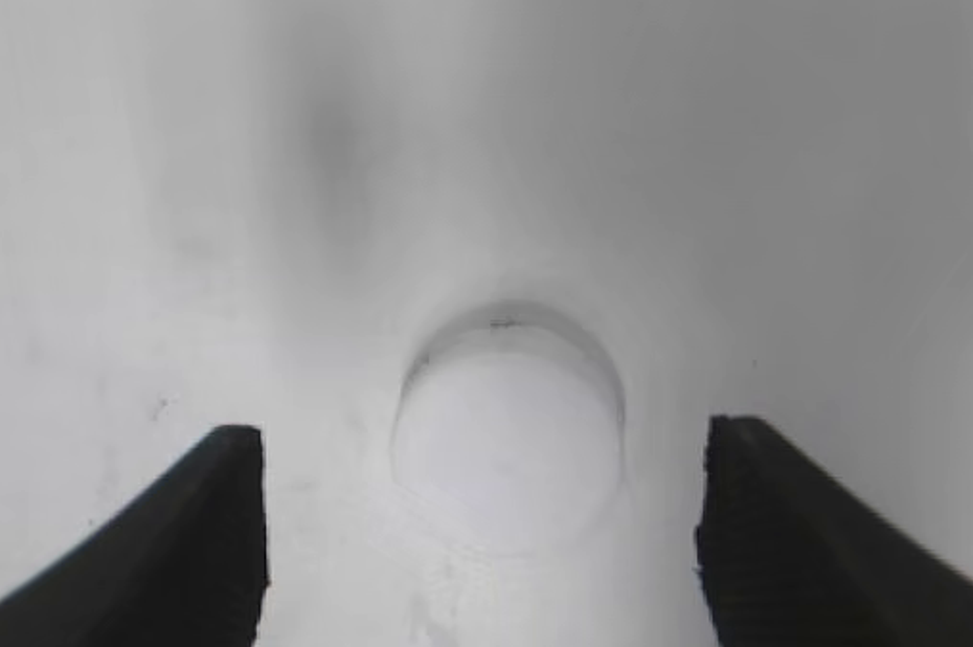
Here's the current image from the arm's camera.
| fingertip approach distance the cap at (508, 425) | 3.3 cm |
